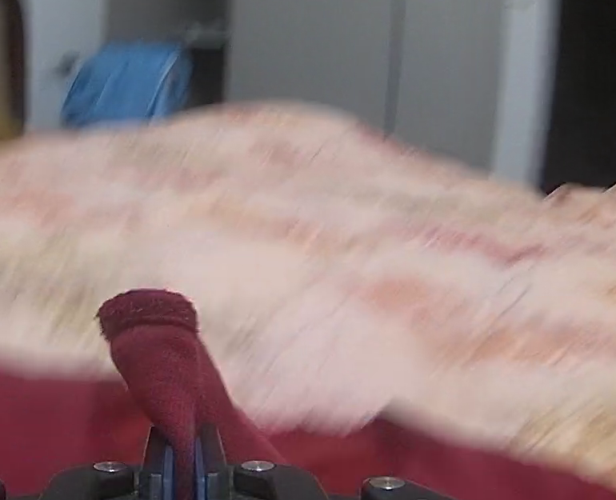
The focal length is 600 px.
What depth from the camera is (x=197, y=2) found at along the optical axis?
332.1cm

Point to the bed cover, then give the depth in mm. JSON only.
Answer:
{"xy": [338, 242], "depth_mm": 741}

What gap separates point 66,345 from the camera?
40.0 centimetres

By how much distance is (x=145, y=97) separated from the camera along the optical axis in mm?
2486

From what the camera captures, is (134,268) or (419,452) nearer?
(419,452)

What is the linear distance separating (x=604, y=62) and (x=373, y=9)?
6.981ft

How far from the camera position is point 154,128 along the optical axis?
142.8cm

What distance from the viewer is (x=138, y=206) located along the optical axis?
794mm

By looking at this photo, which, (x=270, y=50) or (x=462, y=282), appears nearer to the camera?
(x=462, y=282)

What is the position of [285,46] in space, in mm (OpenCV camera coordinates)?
(-82, -980, 2787)

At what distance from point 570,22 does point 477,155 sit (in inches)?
76.83

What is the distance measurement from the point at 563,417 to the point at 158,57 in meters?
2.517

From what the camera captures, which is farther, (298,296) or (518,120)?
(518,120)

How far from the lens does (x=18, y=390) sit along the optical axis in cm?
31.1

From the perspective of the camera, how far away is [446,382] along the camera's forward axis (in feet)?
1.363

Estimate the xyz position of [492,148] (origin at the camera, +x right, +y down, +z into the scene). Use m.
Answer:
(0.846, -0.460, 2.606)

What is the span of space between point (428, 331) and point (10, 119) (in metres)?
1.895

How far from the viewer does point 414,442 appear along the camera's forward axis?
326 millimetres
